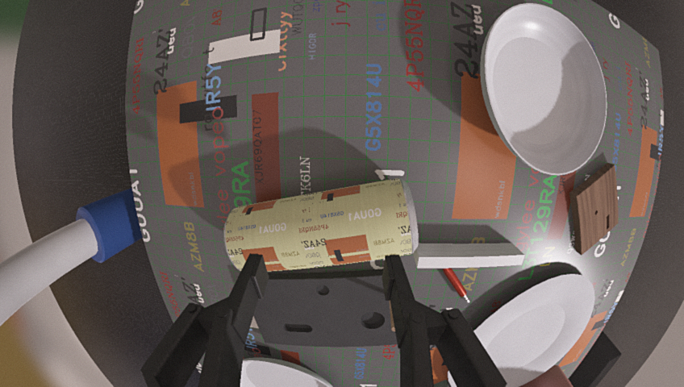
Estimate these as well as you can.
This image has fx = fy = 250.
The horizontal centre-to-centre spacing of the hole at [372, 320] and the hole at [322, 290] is 58 millimeters.
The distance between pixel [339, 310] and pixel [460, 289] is 115 millimeters.
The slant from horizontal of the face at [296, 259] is 20°.
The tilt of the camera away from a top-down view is 16°.
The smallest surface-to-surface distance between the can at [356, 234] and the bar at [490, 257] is 12 millimeters.
